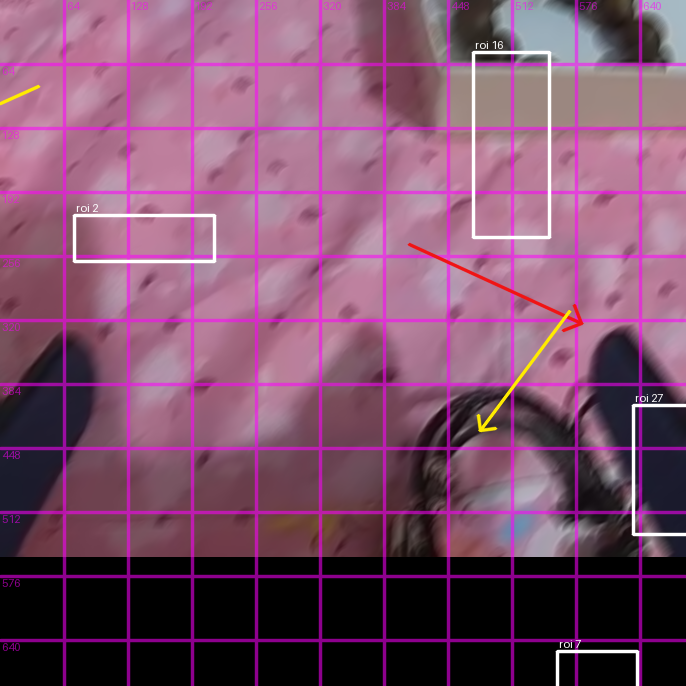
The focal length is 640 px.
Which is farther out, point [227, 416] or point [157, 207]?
Point [157, 207].
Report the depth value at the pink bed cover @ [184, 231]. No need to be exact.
Approximately 20 cm.
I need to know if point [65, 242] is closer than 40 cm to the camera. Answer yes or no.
Yes.
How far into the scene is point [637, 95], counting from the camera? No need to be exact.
Approximately 20 cm.
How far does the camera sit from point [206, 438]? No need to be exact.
Approximately 17 cm.
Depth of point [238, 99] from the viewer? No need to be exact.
Approximately 23 cm.
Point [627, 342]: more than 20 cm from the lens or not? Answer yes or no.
No.
